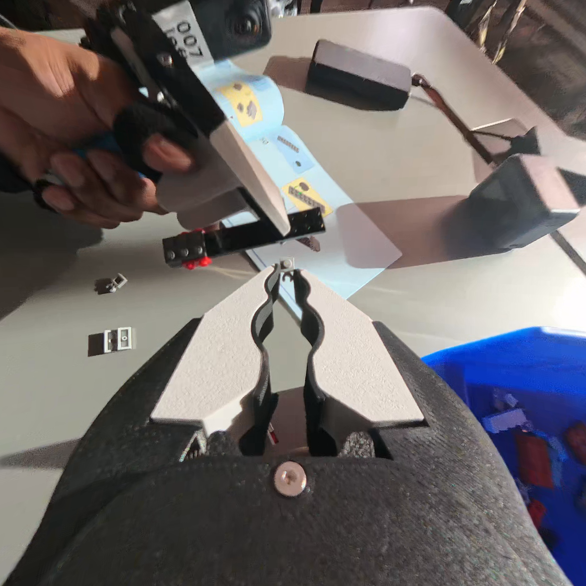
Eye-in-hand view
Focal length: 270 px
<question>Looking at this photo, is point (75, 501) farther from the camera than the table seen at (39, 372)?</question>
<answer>nope</answer>
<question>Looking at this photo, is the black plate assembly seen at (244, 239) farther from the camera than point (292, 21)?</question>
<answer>nope</answer>
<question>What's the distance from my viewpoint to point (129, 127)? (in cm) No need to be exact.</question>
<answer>14 cm</answer>
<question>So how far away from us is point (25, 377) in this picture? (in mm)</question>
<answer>175 mm</answer>
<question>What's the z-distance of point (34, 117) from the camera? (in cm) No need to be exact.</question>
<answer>15 cm</answer>
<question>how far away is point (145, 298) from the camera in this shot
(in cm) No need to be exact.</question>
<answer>21 cm</answer>
